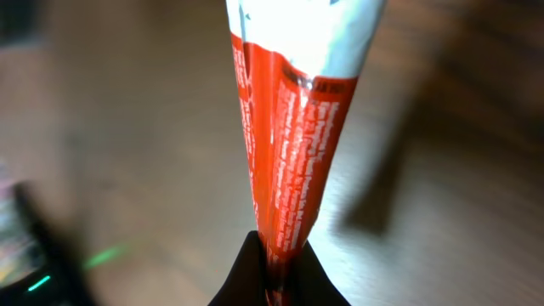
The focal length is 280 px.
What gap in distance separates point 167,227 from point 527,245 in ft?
0.770

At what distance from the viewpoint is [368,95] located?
13.1 cm

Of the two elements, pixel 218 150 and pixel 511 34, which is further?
pixel 218 150

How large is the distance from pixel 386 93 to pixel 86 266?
42.5 centimetres

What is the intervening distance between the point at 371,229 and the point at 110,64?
0.273 m

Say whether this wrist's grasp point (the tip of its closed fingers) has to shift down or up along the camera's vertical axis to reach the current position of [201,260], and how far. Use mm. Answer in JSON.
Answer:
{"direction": "down", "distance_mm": 52}

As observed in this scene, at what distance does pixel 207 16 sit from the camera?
18.5cm

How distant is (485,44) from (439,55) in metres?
0.015

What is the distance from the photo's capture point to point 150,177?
0.816 ft

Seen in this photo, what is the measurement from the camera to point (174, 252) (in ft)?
0.789

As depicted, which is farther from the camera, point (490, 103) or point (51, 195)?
point (51, 195)

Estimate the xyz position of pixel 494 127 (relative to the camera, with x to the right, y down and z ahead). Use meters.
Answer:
(0.086, -0.010, 0.105)

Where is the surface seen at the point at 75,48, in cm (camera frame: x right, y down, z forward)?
(-21.8, -11.7, 30.7)

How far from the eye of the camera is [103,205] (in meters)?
0.313

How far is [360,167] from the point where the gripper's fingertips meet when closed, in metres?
0.068

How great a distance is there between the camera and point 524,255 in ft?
0.343

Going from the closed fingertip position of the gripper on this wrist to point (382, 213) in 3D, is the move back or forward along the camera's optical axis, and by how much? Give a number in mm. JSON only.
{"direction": "forward", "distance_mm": 38}

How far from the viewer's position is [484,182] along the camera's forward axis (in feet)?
0.357

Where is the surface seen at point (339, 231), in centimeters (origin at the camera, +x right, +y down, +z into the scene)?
(3.8, 4.3, 14.7)

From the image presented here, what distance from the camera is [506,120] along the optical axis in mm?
103

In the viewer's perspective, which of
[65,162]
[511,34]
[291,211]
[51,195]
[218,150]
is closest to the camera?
[291,211]

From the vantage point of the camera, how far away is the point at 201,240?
0.709 ft

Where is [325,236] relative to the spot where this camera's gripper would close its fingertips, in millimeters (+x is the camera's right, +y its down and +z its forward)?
(31, 12, 58)

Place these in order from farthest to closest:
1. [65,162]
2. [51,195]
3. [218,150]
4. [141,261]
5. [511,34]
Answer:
1. [51,195]
2. [65,162]
3. [141,261]
4. [218,150]
5. [511,34]

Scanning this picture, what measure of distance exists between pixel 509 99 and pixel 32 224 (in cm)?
57.7

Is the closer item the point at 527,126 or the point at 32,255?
the point at 527,126

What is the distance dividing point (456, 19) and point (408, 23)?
1.7cm
